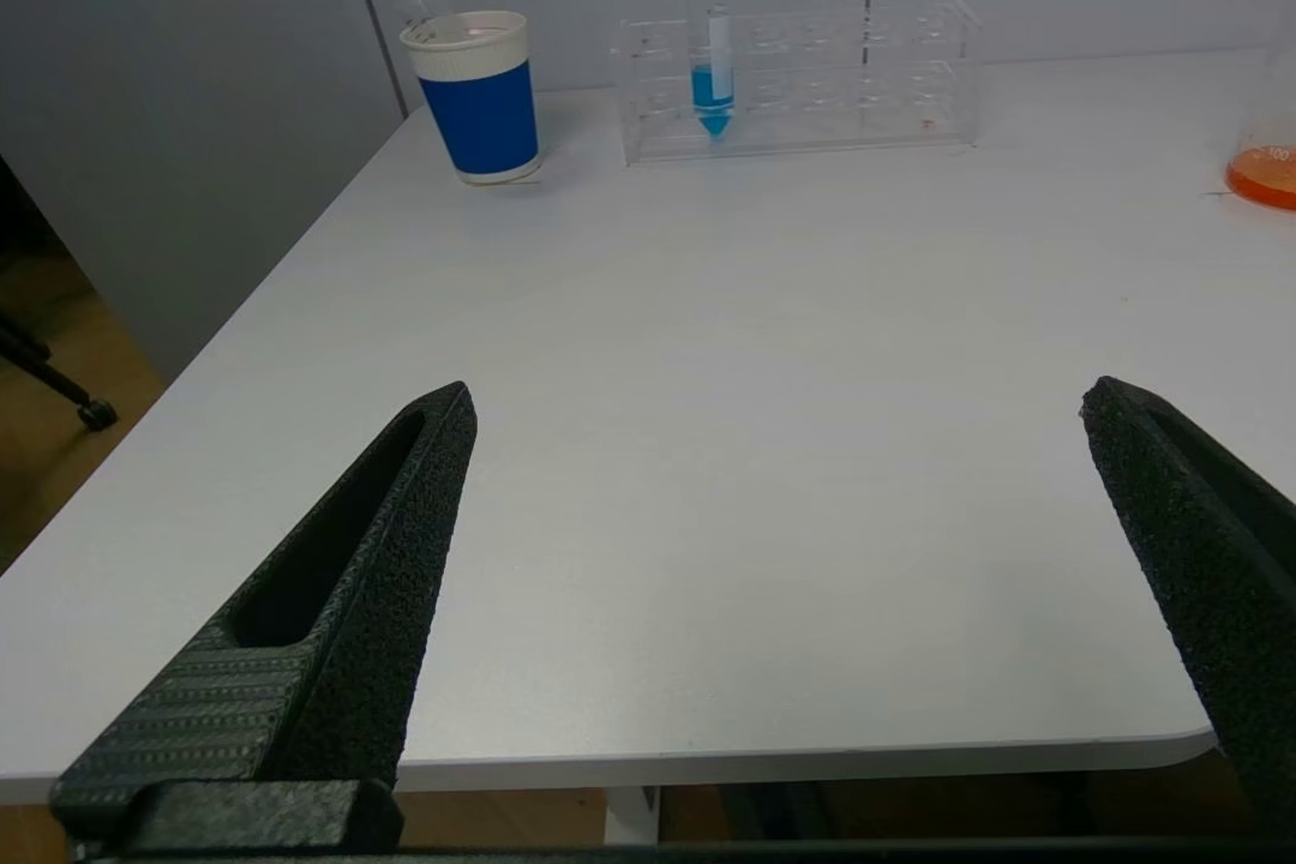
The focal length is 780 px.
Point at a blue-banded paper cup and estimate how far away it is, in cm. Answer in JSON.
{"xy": [466, 46], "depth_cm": 45.6}
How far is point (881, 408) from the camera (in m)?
0.32
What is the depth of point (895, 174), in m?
0.49
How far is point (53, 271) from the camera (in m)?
2.12
